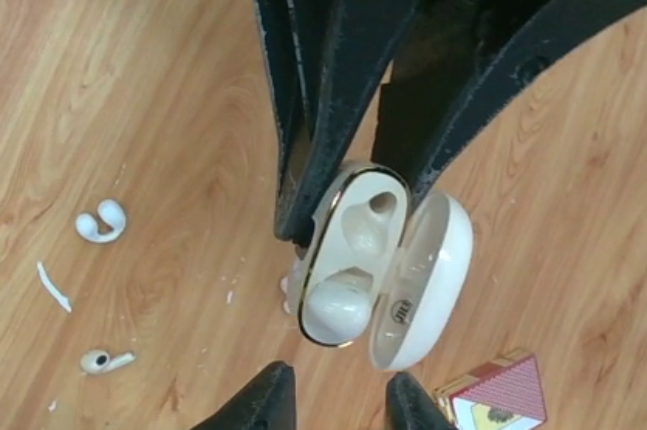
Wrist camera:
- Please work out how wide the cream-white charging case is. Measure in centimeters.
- The span of the cream-white charging case from edge to edge is 4.2 centimetres.
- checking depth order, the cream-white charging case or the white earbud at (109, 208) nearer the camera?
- Between the cream-white charging case and the white earbud at (109, 208), the one more in the foreground is the cream-white charging case.
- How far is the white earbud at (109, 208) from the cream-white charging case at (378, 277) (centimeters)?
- The white earbud at (109, 208) and the cream-white charging case at (378, 277) sit about 25.9 centimetres from each other.
